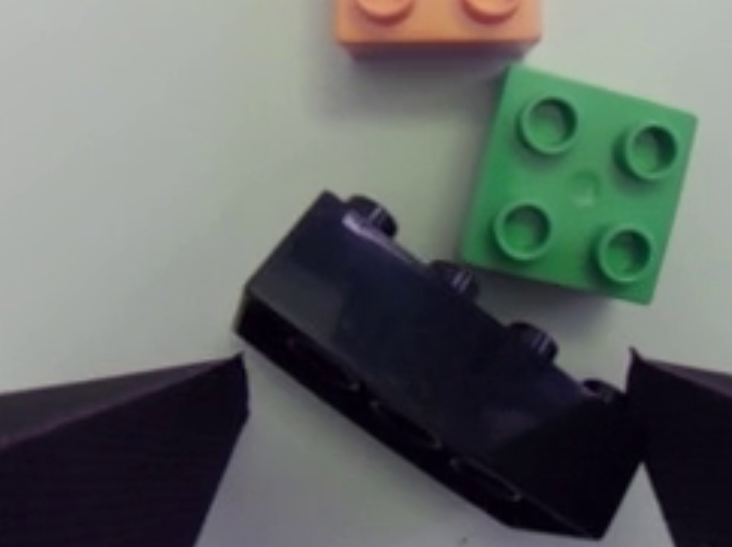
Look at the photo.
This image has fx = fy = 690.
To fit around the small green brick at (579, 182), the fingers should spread 0.032 meters.
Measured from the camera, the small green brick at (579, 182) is 0.103 meters away.
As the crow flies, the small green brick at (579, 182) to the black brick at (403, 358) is 0.037 meters.
